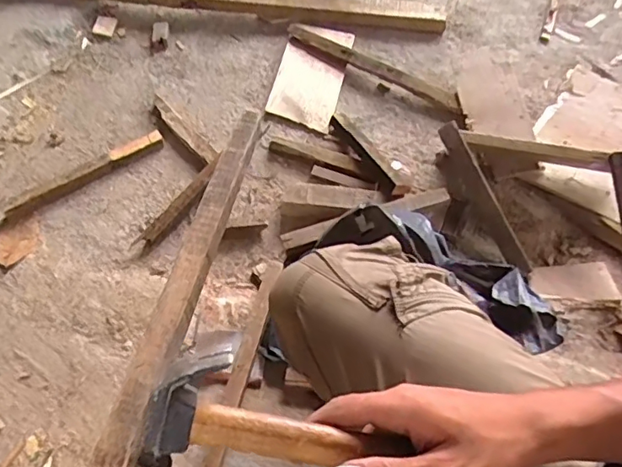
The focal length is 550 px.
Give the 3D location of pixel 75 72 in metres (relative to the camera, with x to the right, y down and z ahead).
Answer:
(-0.478, -0.326, 1.117)

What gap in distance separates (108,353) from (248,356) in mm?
208

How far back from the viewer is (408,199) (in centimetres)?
88.2

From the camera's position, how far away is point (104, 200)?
0.931m

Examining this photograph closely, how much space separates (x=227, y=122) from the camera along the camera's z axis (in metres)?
1.039

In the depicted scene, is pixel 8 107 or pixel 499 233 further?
pixel 8 107

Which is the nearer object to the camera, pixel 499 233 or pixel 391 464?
pixel 391 464

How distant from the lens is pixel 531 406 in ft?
1.124

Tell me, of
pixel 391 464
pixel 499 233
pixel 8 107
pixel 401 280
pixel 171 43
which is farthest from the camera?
pixel 171 43

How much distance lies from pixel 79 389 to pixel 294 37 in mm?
779

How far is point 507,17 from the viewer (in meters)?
1.214

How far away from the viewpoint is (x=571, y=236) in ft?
2.962

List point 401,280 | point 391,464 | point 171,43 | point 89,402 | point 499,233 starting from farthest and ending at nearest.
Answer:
point 171,43 > point 499,233 > point 89,402 > point 401,280 > point 391,464

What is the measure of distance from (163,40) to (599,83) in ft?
2.820

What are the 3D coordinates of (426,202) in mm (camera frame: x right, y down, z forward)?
(185, -49, 877)

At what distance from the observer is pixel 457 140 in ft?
2.862

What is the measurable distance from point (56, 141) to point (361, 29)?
0.650m

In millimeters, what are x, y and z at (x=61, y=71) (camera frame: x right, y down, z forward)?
(-506, -329, 1116)

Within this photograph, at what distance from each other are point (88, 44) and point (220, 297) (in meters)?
0.674

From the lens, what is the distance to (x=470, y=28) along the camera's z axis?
119.7cm

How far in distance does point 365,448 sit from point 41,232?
0.739 meters

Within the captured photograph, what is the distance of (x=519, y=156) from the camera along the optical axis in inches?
37.79

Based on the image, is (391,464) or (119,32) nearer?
(391,464)
